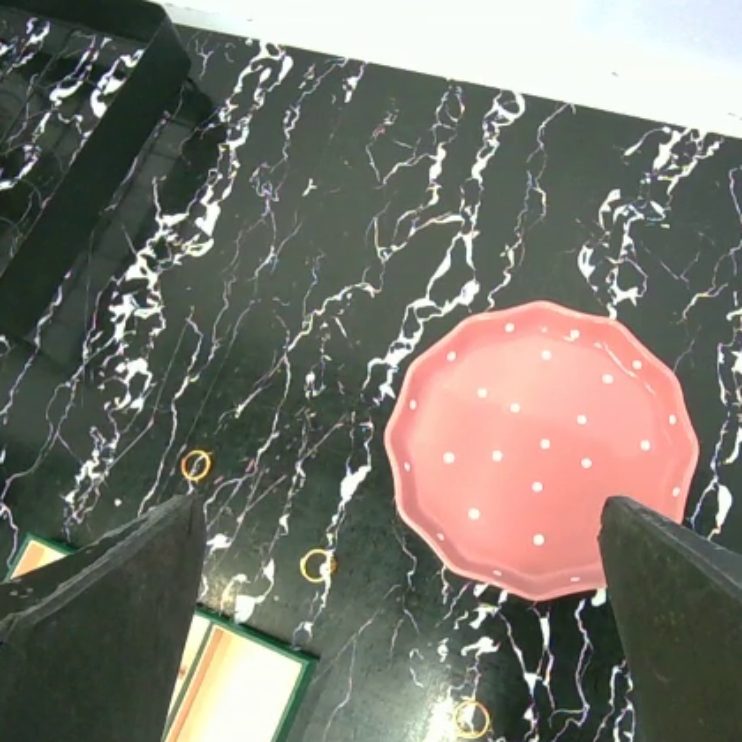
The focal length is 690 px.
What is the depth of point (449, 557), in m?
0.433
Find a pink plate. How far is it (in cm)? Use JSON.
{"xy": [539, 412], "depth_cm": 46.6}
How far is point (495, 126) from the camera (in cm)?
55.2
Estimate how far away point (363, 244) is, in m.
0.532
